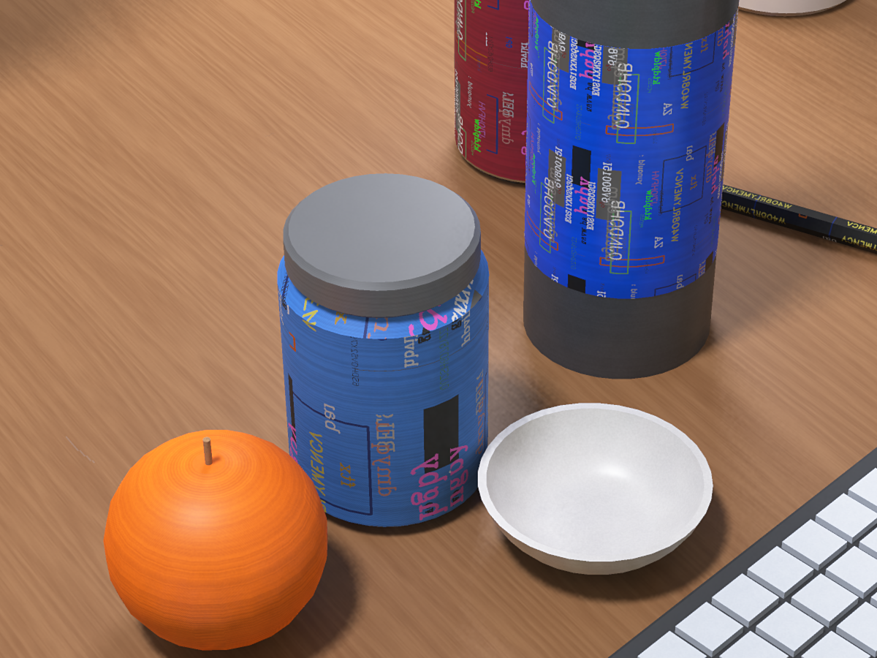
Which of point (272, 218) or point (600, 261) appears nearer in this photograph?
point (600, 261)

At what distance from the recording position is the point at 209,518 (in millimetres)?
694

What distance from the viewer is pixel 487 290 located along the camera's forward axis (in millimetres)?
748

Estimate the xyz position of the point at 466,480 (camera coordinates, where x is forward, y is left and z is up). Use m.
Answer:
(0.780, -0.010, -0.055)

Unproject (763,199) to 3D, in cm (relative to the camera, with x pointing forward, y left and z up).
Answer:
(92.6, -13.9, 5.5)

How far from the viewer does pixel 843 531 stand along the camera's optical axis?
0.755 metres

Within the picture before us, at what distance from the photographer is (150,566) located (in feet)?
2.287

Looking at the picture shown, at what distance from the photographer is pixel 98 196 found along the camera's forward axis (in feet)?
3.116

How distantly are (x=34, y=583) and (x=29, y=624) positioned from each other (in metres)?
0.020

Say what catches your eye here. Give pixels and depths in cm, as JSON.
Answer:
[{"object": "jar", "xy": [386, 347], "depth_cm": 72.4}]

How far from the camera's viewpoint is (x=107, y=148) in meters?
0.980

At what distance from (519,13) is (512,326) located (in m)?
0.132

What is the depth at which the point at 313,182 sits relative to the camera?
3.139 feet

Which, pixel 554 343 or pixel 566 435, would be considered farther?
pixel 554 343

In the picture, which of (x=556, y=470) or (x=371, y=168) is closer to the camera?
(x=556, y=470)

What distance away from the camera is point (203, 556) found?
69.2 centimetres

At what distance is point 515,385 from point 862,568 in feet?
0.548

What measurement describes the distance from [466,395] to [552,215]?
3.76 inches
